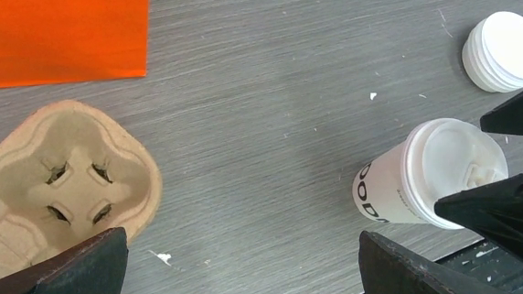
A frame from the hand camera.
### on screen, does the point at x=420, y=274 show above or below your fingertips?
below

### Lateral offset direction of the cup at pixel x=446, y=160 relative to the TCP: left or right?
right

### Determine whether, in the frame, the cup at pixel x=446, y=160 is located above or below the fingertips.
above

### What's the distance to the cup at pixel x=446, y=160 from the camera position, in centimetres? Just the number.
30.1

